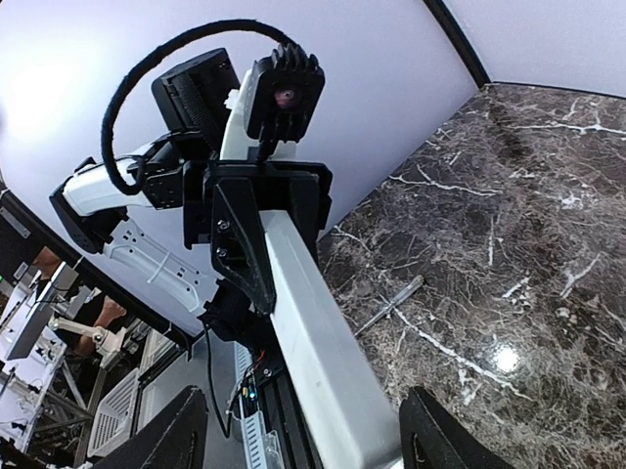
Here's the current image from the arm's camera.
[request] quick q: the spot at pixel [257, 157] under 0.34 m from the cam? Write 1 for yes and 0 for no.
[reply] 1
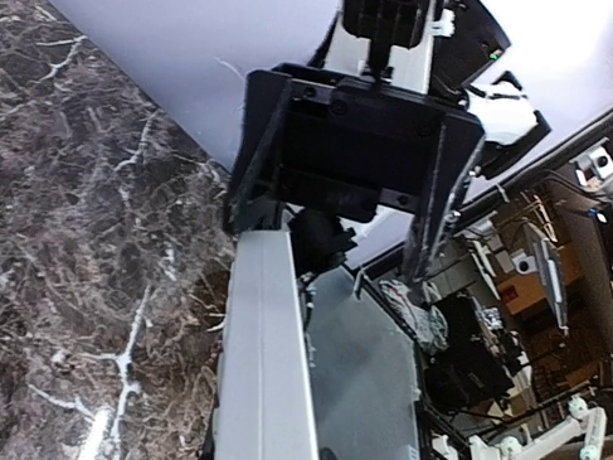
[request] quick q: the spot at pixel [519, 397] under 8 m from the cam? Write 1 for yes and 0 for no.
[reply] 1
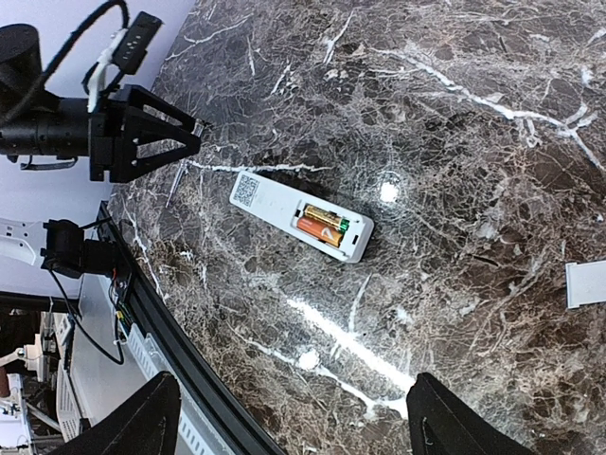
[request] quick q: the spot at pixel [272, 28] under 0.19 m from the cam? Write 1 for yes and 0 for no.
[reply] 0
